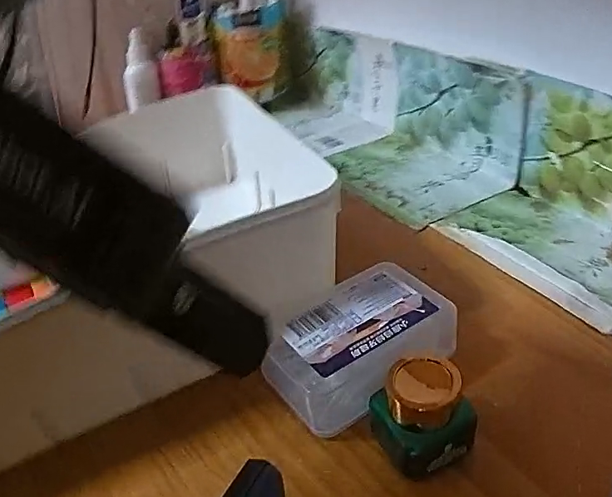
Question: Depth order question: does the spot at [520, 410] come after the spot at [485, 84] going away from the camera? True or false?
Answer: False

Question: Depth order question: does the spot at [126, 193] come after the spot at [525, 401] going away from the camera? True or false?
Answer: False

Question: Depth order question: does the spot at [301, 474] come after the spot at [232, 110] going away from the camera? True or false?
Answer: False

